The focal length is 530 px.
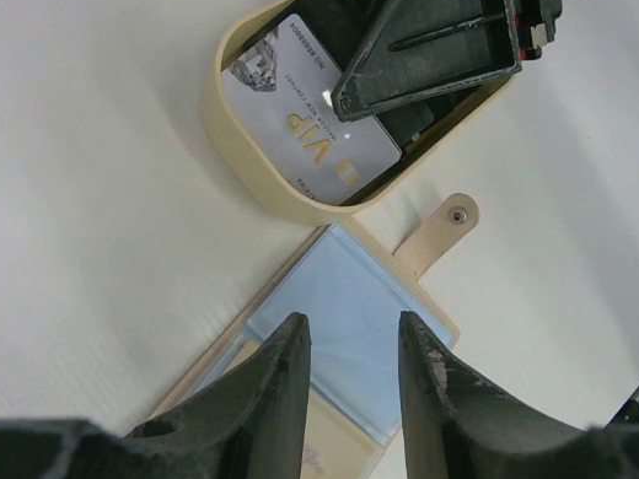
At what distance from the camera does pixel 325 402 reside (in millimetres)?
256

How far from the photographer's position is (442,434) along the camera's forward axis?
0.227 feet

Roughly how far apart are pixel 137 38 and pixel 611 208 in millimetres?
336

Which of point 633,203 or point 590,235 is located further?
point 633,203

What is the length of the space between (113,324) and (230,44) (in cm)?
13.5

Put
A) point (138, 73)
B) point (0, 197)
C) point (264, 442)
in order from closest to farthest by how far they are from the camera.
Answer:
point (264, 442) < point (0, 197) < point (138, 73)

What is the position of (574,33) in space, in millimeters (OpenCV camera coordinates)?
(200, -161, 405)

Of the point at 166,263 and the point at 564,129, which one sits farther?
the point at 564,129

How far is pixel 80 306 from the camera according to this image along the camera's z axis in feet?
0.757

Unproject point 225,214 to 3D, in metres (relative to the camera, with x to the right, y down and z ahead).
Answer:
(-0.045, -0.012, 0.264)

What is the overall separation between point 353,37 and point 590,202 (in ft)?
0.737

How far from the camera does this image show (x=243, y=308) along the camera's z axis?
0.847ft

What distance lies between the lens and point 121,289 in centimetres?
23.8

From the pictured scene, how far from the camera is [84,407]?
22.3 centimetres

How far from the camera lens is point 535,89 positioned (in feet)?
1.227

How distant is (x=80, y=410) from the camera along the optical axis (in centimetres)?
22.2

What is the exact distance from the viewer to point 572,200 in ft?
1.202

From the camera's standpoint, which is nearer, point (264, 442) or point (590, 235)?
point (264, 442)

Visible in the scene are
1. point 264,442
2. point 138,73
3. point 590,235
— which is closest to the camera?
point 264,442

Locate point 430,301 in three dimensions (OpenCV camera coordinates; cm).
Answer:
(6.4, 3.5, 29.7)

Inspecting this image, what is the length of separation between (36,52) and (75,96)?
24mm

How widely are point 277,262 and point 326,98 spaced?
0.278 ft

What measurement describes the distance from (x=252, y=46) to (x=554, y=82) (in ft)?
0.786
